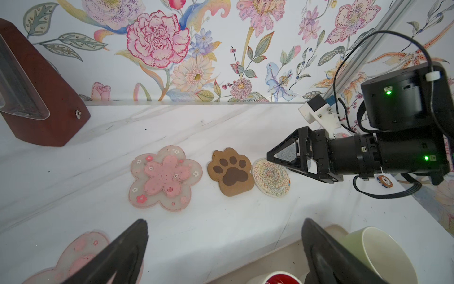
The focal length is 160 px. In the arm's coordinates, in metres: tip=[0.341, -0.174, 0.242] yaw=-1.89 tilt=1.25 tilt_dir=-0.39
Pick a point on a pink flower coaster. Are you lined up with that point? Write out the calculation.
Pink flower coaster: at (166, 174)
Going straight down, the gripper lands at: (191, 277)
Error right in the picture: about -0.080 m
Error up in the picture: about 0.167 m
Picture right, in the arm's axes = (cos(yaw), sin(yaw)) = (cos(-1.89), sin(-1.89)) = (-0.314, -0.949)
Picture up, in the arm's axes = (-sin(yaw), cos(yaw)) = (0.949, -0.314)
Move = error right * picture right + error up * picture up = -0.080 * (-0.314, -0.949) + 0.167 * (0.949, -0.314) = (0.184, 0.023) m
Target = tip + move = (0.341, -0.174) + (0.184, 0.023) = (0.525, -0.151) m
Length of the move = sqrt(0.184^2 + 0.023^2) = 0.185 m
Lined up (within 0.02 m)? 0.185 >= 0.02, so no
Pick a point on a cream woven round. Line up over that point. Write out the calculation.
Cream woven round: at (270, 175)
Going straight down, the gripper lands at: (191, 277)
Error right in the picture: about 0.178 m
Error up in the picture: about 0.198 m
Picture right, in the arm's axes = (cos(yaw), sin(yaw)) = (cos(-1.89), sin(-1.89)) = (-0.314, -0.949)
Picture up, in the arm's axes = (-sin(yaw), cos(yaw)) = (0.949, -0.314)
Move = error right * picture right + error up * picture up = 0.178 * (-0.314, -0.949) + 0.198 * (0.949, -0.314) = (0.132, -0.231) m
Target = tip + move = (0.341, -0.174) + (0.132, -0.231) = (0.473, -0.405) m
Length of the move = sqrt(0.132^2 + (-0.231)^2) = 0.266 m
Lined up already (within 0.02 m)? 0.266 >= 0.02, so no
